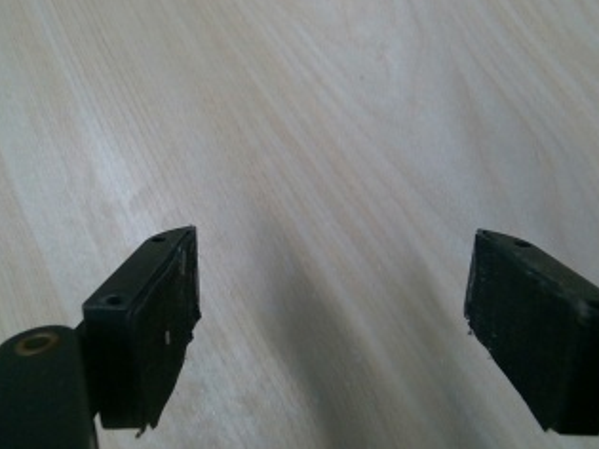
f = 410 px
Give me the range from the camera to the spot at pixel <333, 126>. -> approximately 13.9 cm
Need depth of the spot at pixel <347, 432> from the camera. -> approximately 12.4 cm
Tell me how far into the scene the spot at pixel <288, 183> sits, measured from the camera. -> approximately 13.7 cm
